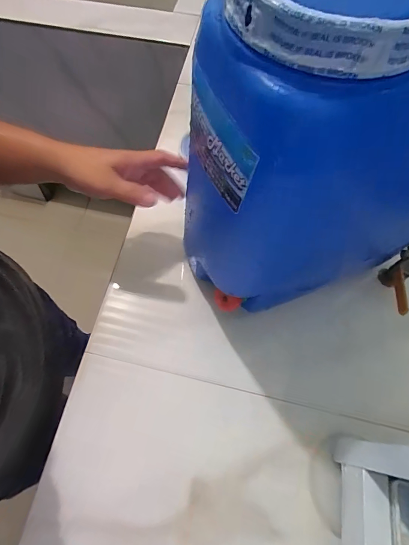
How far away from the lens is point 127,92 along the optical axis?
945 millimetres

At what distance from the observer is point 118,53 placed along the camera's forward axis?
0.843 metres

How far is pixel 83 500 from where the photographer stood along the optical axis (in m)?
0.425

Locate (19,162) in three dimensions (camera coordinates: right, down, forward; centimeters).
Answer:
(-23.1, -13.8, 39.5)

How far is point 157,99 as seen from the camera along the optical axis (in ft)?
3.039

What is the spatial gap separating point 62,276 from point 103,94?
2.216 feet

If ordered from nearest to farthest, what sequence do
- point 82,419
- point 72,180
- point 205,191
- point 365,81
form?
point 365,81, point 205,191, point 72,180, point 82,419

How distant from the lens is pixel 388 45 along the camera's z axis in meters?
0.159

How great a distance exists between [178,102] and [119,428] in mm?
646

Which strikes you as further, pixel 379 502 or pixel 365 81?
pixel 379 502

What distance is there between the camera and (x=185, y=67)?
0.802m

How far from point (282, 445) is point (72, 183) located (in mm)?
422

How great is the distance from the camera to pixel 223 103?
0.219m

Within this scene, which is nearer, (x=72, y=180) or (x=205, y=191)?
(x=205, y=191)

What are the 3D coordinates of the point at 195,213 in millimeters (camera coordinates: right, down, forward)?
(-11, -71, 396)

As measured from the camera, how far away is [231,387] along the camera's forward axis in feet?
1.610

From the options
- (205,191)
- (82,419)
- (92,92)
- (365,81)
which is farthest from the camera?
(92,92)

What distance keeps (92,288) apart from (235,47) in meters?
1.205

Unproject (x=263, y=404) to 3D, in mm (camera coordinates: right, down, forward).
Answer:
(77, 173, 485)

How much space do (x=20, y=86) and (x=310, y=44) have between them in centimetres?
118.5

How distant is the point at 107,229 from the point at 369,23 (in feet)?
4.562

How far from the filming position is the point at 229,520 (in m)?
0.438
